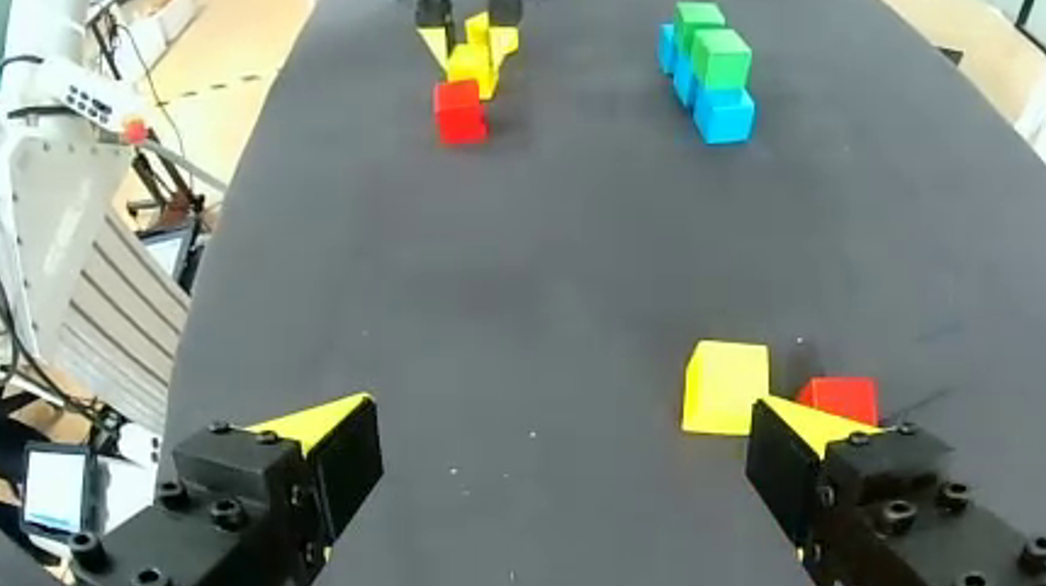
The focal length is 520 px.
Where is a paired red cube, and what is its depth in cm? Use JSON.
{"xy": [456, 100], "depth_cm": 31.4}
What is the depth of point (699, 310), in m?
0.248
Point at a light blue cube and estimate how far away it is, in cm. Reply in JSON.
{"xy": [689, 83], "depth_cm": 34.3}
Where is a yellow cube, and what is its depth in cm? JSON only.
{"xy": [726, 373], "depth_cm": 19.3}
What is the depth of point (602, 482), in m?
0.193
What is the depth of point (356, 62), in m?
0.409
